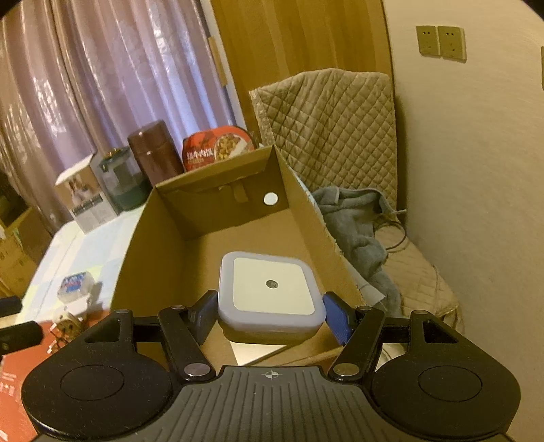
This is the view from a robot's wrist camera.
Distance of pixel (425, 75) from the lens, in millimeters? 502 millimeters
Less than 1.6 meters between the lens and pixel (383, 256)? Yes
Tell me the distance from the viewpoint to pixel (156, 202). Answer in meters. 0.376 meters
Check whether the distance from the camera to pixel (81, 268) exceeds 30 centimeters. Yes
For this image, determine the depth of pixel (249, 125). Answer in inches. 26.0 inches
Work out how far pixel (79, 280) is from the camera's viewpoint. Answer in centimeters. 38.6 centimeters
